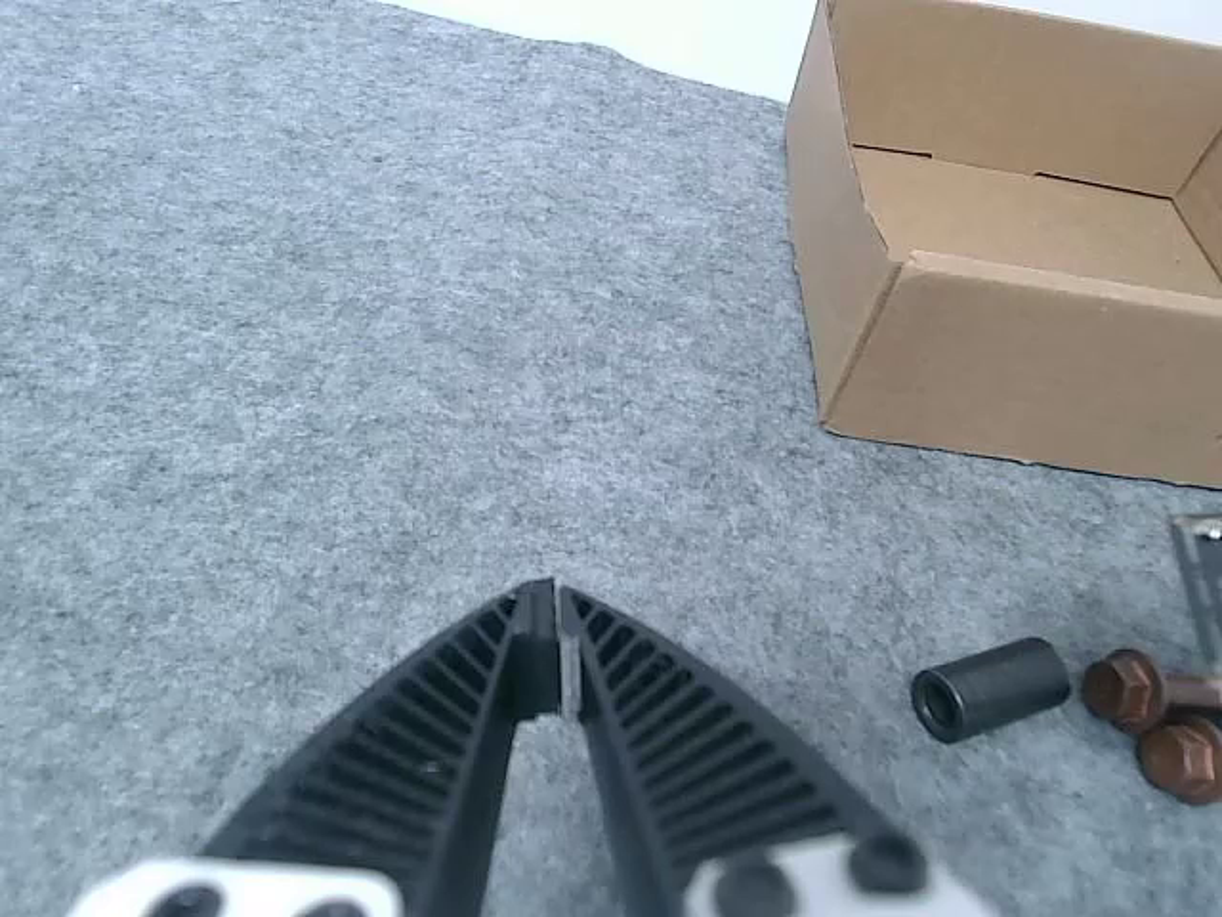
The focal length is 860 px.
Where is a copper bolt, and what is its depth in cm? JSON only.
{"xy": [1127, 692], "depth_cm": 21.0}
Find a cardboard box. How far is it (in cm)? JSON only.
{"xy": [1007, 172], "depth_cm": 39.4}
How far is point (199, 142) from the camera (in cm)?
32.3
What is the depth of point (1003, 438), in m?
0.269
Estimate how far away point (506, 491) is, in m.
0.240
